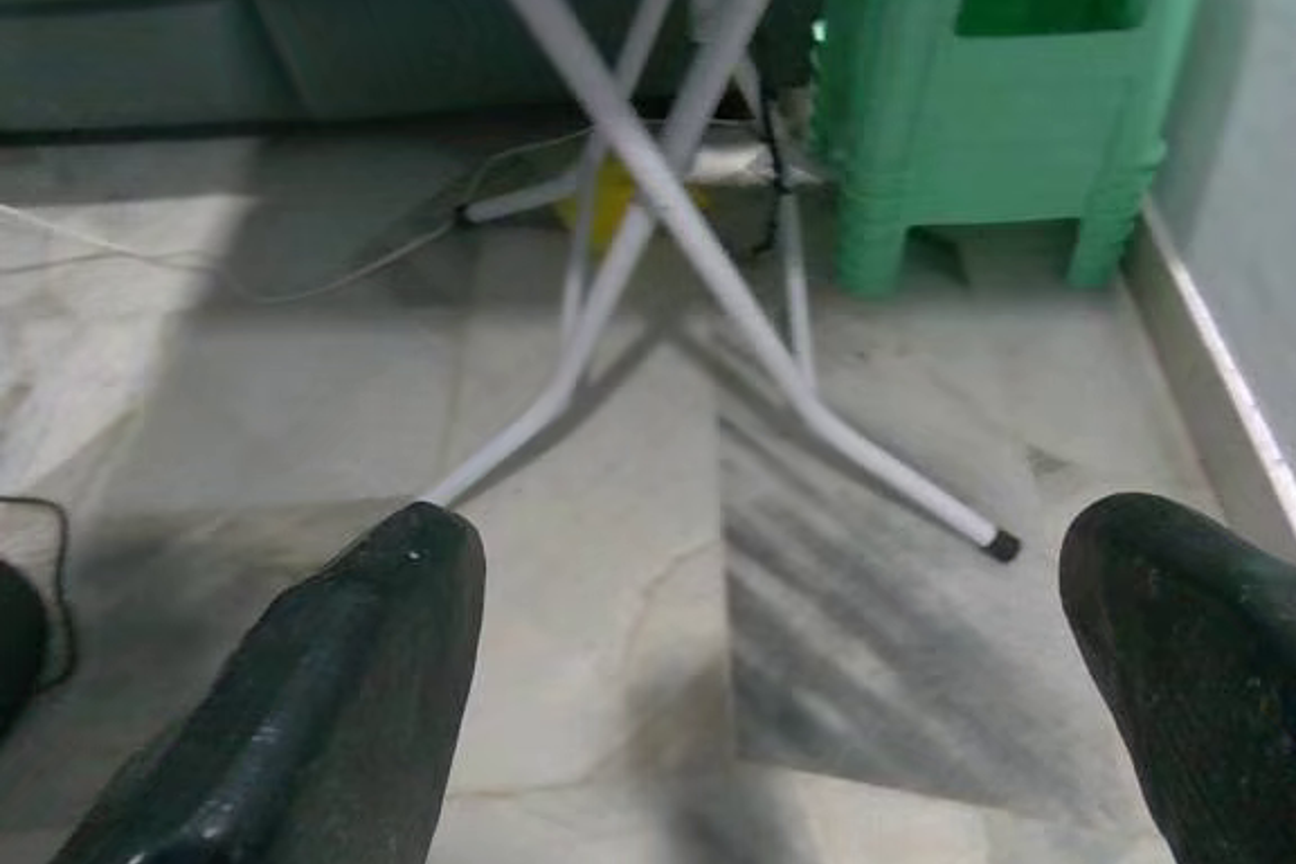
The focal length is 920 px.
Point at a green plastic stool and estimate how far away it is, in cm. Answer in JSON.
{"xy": [997, 88], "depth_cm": 91.1}
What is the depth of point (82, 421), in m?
1.020
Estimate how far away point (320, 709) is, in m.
0.063
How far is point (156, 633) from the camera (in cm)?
86.2
